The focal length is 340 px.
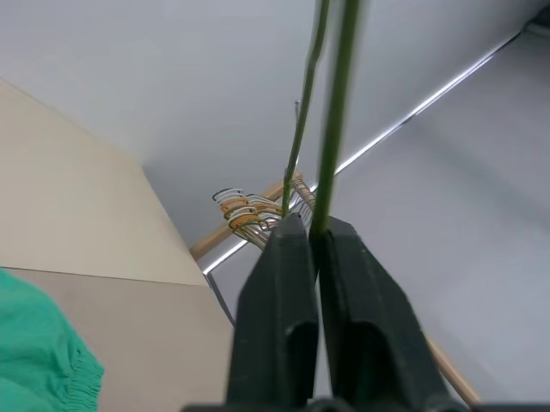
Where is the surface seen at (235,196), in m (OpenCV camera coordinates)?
(-0.081, -0.022, 0.739)

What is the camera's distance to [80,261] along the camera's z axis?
39.9 centimetres

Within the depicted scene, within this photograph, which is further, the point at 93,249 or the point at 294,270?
the point at 93,249

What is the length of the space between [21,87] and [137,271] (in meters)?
0.36

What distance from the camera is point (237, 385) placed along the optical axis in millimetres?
57

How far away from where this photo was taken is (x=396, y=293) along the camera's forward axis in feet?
0.22

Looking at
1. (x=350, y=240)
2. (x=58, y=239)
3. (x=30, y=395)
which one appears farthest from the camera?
(x=58, y=239)

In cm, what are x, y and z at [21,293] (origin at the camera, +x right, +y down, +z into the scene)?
(-20.3, 7.1, 27.0)

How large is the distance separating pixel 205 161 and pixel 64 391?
2.568ft

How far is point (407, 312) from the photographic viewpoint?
0.07 meters

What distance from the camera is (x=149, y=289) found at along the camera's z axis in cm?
50.0

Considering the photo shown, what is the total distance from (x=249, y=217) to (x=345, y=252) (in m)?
0.65

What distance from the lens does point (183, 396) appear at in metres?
0.40

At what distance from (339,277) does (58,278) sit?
14.55 inches

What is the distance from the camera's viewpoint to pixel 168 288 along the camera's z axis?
1.828 feet

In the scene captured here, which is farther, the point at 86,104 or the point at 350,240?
the point at 86,104

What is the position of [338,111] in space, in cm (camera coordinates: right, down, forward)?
(1.4, -2.1, 7.5)

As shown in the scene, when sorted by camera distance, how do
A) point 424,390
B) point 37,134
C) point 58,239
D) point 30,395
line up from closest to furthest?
point 424,390 → point 30,395 → point 58,239 → point 37,134

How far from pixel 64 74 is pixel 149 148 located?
0.26m

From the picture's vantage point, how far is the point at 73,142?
0.62m

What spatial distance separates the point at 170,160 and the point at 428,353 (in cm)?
89.3

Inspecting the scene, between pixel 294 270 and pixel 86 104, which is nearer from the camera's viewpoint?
pixel 294 270

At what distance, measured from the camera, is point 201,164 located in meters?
0.98
